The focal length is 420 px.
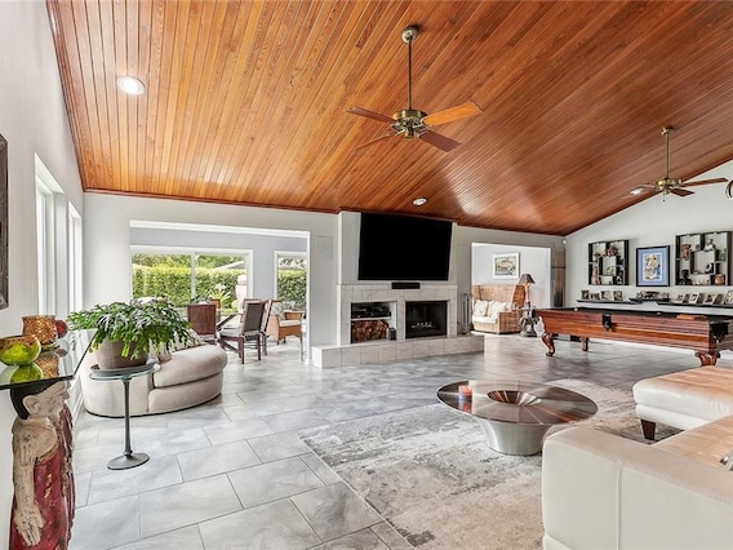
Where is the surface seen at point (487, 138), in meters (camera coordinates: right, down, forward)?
(1.48, -1.67, 5.08)

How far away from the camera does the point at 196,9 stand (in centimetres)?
292

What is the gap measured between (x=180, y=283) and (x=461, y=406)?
764cm

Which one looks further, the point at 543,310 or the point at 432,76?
the point at 543,310

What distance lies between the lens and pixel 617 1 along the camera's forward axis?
325cm

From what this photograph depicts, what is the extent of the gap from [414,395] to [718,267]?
6.25m

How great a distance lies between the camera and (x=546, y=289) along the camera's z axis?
9.81 meters

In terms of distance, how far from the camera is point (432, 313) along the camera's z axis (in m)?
7.74

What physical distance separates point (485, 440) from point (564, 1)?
11.5ft

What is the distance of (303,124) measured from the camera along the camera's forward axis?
14.3 ft

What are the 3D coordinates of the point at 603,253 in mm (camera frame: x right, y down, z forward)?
(5043, -454, 8814)

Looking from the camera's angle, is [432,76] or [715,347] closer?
[432,76]

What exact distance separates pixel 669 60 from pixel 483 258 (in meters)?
8.01

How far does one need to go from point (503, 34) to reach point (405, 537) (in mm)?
3712

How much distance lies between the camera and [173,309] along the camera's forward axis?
2.92 metres

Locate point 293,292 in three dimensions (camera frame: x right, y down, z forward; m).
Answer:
(-1.77, 0.42, 10.09)

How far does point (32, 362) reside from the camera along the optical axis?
4.90 feet

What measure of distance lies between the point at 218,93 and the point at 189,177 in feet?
5.67

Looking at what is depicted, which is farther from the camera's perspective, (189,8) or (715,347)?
(715,347)

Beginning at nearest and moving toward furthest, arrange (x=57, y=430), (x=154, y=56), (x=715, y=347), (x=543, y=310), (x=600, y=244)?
1. (x=57, y=430)
2. (x=154, y=56)
3. (x=715, y=347)
4. (x=543, y=310)
5. (x=600, y=244)

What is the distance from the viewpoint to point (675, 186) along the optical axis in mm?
5195

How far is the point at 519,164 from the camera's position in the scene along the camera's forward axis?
232 inches

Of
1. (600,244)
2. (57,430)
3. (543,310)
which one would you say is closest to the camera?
(57,430)
